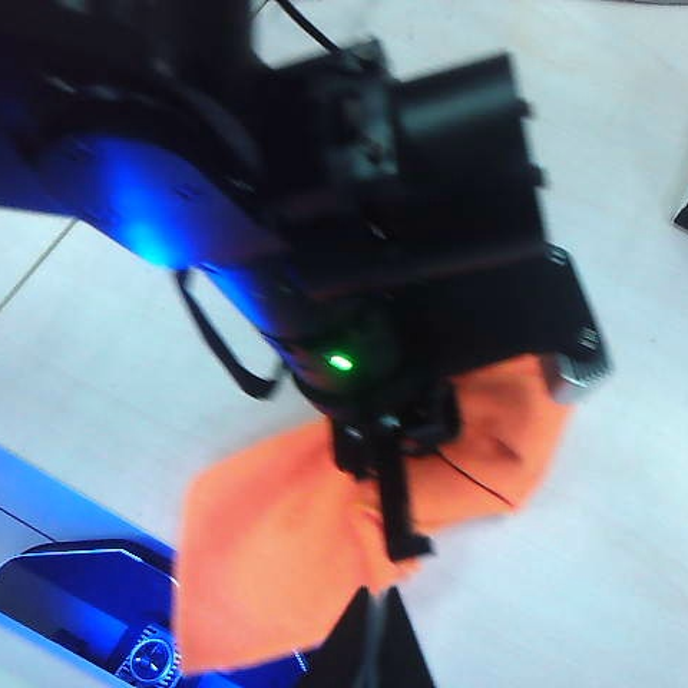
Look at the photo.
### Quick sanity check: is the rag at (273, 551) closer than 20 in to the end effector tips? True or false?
True.

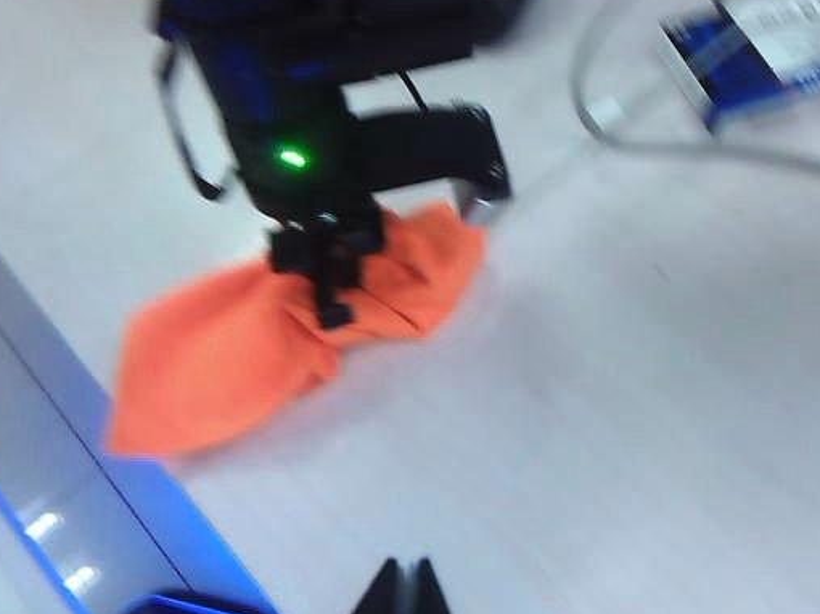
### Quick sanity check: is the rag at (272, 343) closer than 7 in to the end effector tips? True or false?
False.

